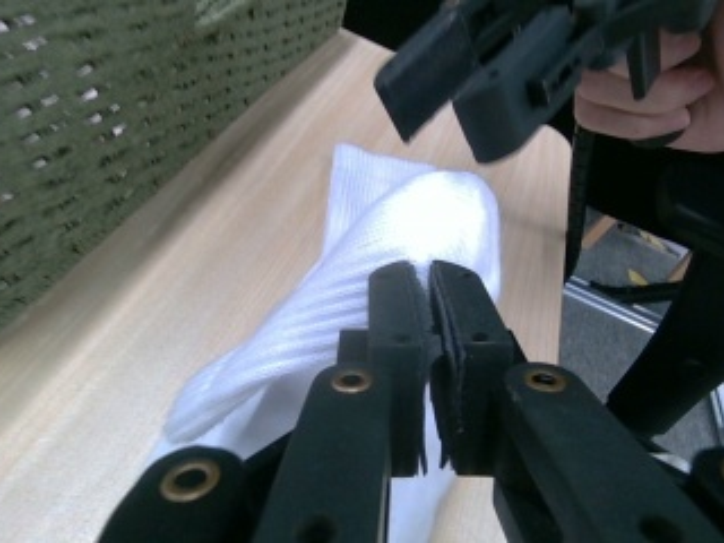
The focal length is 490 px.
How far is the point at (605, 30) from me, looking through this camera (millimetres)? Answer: It's about 138 millimetres away.
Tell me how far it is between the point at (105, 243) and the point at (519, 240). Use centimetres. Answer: It comes to 23.5 centimetres.
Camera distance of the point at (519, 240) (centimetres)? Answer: Around 31.4 centimetres.
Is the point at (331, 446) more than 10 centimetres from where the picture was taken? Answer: No.
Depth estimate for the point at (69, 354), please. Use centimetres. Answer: It's 18.9 centimetres away.
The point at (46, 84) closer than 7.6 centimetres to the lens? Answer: No.
